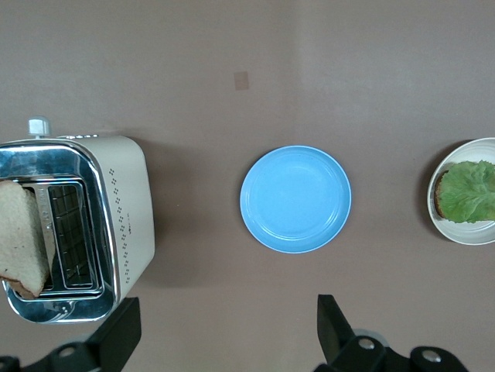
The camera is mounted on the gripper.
[request] In the real world, how wide is the plate at pixel column 296, row 189? Reply in plain English.
[reply] Something like 19.8cm.
[request] How far does the camera sit from the lettuce? Reply in plain English.
[reply] About 52.5cm.
[request] Find the real distance, not the image one, between the toaster at pixel column 88, row 182 and the slice at pixel column 25, row 269. Reply in plain English.
[reply] Straight line: 13.3cm.
